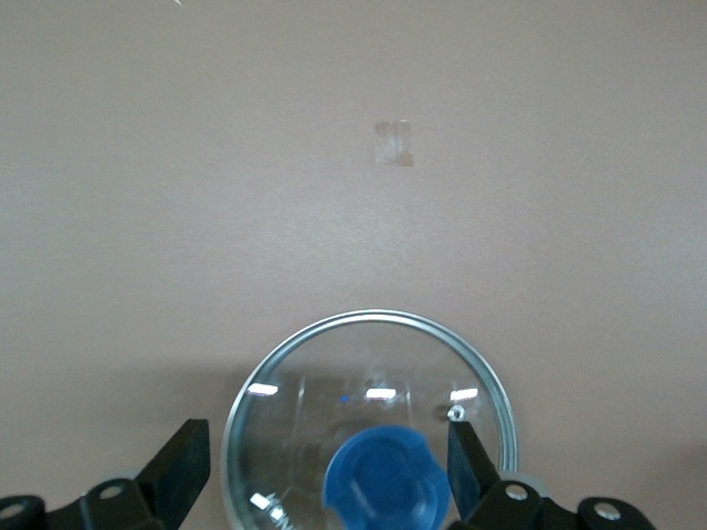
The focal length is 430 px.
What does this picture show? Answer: A clear round lid with a blue part in it lies on a plain beige-grey surface, with the black fingers of a gripper on either side of the view.
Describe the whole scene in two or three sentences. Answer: A see-through round lid with a shiny rim and a blue part sits on a plain beige-grey surface, reflecting some bright lights. Two black gripper fingers reach in from the bottom of the view, and a small piece of what looks like tape is stuck to the surface above the lid.
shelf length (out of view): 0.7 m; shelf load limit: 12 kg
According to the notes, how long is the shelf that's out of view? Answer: The shelf is 0.7 m long.
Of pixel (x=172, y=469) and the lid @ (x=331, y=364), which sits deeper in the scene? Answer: That would be the lid @ (x=331, y=364).
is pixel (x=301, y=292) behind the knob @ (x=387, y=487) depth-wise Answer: yes
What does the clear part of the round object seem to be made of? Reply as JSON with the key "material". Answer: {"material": "glass"}
